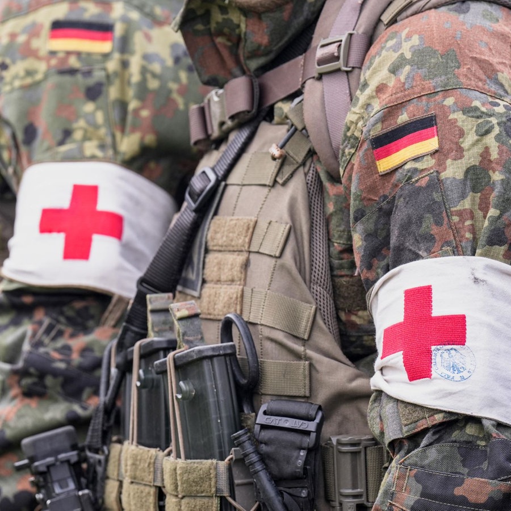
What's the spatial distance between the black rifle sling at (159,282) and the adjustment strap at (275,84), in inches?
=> about 8.9 inches
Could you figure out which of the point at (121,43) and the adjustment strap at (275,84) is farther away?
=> the point at (121,43)
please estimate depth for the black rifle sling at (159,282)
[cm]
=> about 116.2 centimetres
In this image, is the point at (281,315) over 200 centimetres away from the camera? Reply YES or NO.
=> NO
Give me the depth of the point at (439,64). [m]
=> about 0.913 metres
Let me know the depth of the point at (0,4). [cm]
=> about 146.2 centimetres
